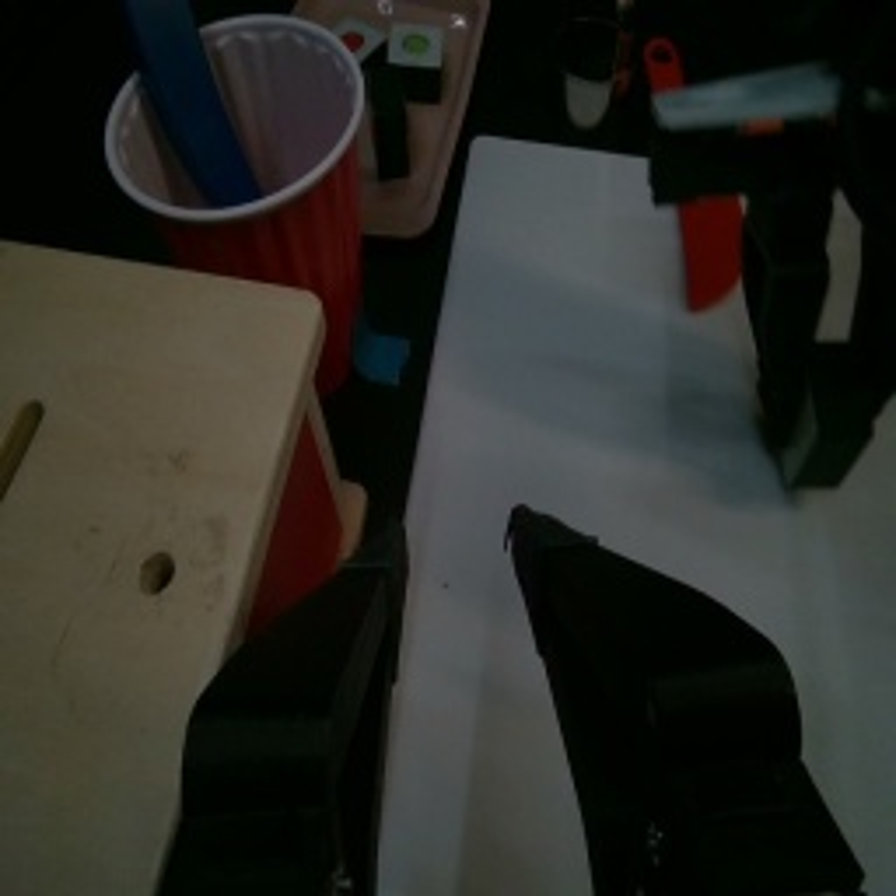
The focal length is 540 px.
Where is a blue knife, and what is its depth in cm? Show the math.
Pixel: (169, 71)
Edge pixels: (156, 112), (215, 90)
Size in pixels = √((215 − 156)² + (112 − 90)²) = 63 px
Real size ≈ 2.4 cm
Distance = focal length × real size ÷ size in pixels = 540 × 2.4 ÷ 63 = 20.6 cm
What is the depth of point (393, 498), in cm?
24.8
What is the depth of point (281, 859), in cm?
6.6
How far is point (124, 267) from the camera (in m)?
0.167
